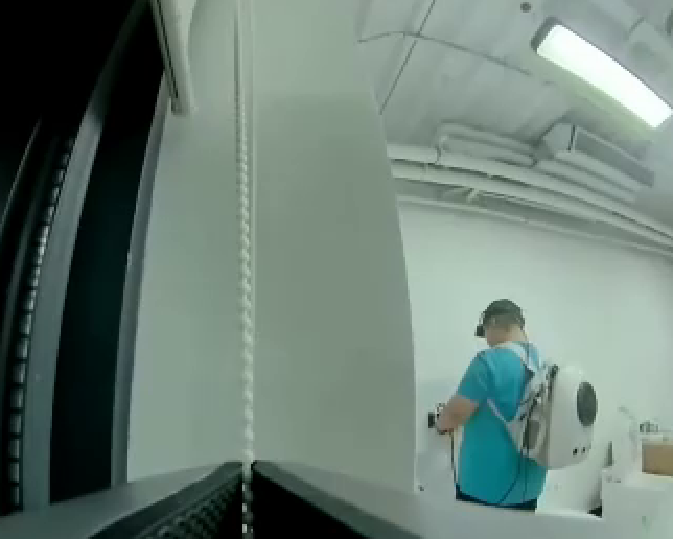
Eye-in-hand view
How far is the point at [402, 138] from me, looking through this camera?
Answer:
82.2 in
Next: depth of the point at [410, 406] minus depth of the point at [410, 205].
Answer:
-79.6 in
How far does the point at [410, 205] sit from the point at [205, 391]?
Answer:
87.1 in
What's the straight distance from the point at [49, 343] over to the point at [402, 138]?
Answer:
88.0 in
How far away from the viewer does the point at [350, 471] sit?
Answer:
8.5 in
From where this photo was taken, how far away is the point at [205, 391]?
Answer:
8.2 in
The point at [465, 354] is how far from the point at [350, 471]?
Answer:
80.1 in
